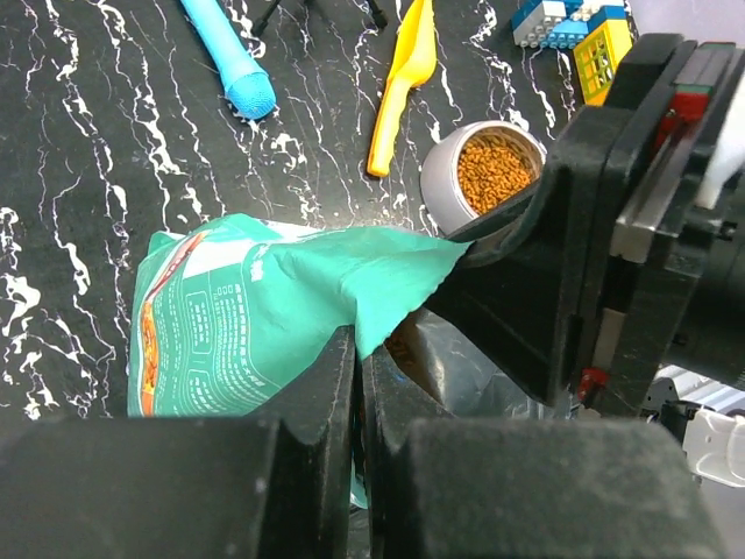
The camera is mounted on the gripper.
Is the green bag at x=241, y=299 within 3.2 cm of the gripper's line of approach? no
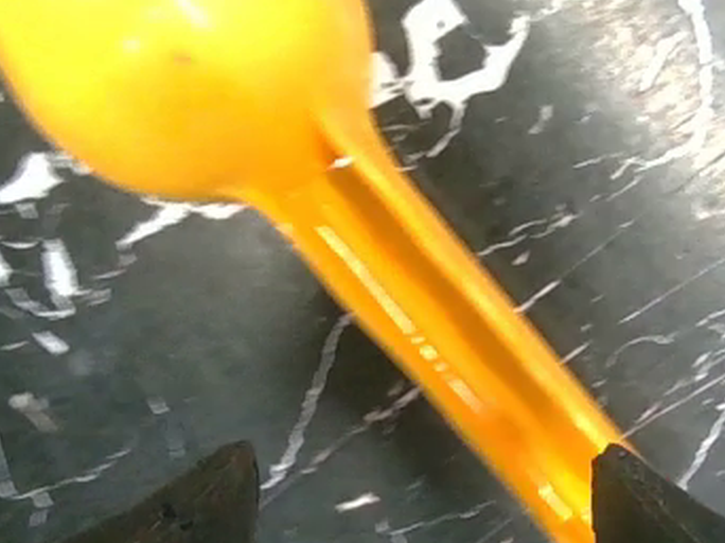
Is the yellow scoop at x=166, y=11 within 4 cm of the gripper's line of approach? no
